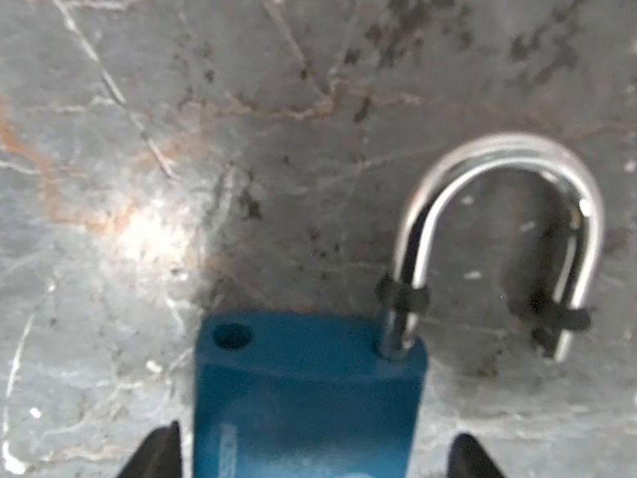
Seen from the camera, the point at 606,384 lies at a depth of 11 centimetres.
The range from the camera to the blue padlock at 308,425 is 9 centimetres.
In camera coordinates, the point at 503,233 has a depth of 9 centimetres.
